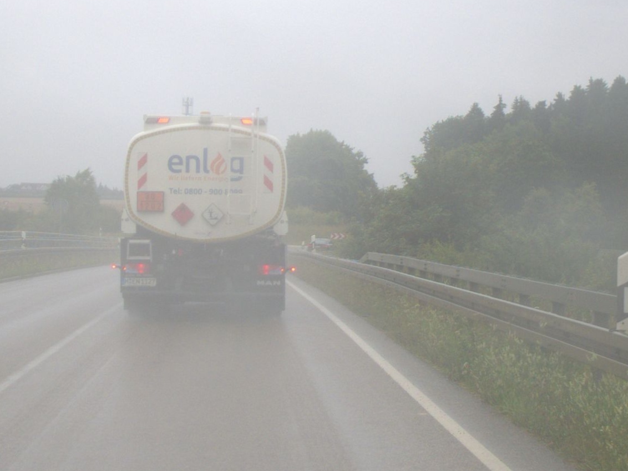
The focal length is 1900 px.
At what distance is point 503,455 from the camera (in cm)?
1211

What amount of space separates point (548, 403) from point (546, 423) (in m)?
0.88

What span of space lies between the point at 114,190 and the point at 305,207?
2.78 metres

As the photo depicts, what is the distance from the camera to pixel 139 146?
89.2 feet

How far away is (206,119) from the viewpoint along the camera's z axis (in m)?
27.3

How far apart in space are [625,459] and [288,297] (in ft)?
53.7

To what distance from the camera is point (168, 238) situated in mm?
27261

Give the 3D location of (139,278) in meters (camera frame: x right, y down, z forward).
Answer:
(-2.49, 0.60, 27.05)

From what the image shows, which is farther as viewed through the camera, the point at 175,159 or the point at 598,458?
the point at 175,159

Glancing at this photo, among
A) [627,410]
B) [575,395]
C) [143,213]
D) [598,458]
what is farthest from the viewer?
[143,213]

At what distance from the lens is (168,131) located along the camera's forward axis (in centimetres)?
2743

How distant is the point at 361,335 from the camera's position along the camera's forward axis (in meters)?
27.4

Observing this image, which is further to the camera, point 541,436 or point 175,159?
point 175,159

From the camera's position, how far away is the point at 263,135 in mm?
27364

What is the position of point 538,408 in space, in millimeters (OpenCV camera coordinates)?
(1684, 1292, 14340)

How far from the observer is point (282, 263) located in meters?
27.0

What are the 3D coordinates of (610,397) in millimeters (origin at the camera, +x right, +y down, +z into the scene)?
(2022, 1098, 13045)

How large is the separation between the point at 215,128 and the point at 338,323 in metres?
3.30

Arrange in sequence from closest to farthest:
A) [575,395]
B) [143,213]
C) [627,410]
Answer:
[627,410] → [575,395] → [143,213]

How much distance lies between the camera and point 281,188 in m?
27.5

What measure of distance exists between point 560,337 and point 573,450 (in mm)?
2668

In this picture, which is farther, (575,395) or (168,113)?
(168,113)

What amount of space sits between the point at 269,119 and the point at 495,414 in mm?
13284
